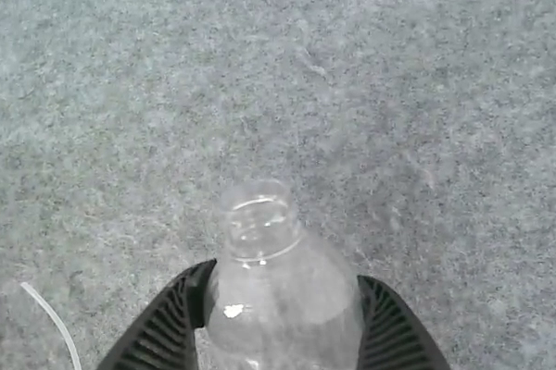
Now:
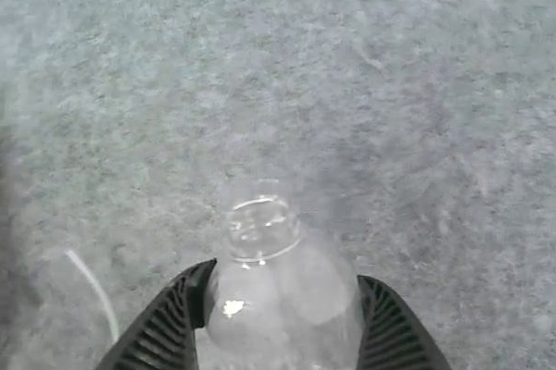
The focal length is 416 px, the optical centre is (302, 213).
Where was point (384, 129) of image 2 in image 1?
[331, 134]
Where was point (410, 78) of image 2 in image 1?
[352, 81]
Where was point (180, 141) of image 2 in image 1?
[130, 163]
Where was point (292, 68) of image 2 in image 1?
[238, 81]
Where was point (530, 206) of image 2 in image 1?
[477, 195]
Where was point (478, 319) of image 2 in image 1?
[435, 311]
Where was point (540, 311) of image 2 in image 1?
[494, 296]
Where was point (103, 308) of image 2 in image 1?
[61, 338]
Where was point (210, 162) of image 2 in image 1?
[162, 180]
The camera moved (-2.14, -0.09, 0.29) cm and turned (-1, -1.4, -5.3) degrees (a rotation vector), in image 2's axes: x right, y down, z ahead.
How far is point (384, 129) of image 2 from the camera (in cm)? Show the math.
Match in image 1: (331, 134)
Lens distortion: small
With the camera's turn undone = (331, 134) rotated by (1, 1.4, 5.3) degrees = (349, 130)
Parallax in x = 349 - 384 = -35 px
Pixels from centre = 349 - 302 = 47 px
Depth = (focal length * move right - pixels from centre * move ahead) / parallax = (416 * (-2.14) - 47 * 0.29) / (-35) = (-890.24 - 13.63) / (-35) = -903.87 / (-35) = 25.8 cm
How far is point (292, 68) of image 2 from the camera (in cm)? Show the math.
Match in image 1: (238, 81)
Lens distortion: small
With the camera's turn undone = (238, 81) rotated by (1, 1.4, 5.3) degrees = (261, 68)
Parallax in x = 261 - 292 = -31 px
Pixels from centre = 261 - 302 = -41 px
Depth = (focal length * move right - pixels from centre * move ahead) / parallax = (416 * (-2.14) - (-41) * 0.29) / (-31) = (-890.24 - (-11.89)) / (-31) = -878.35 / (-31) = 28.3 cm
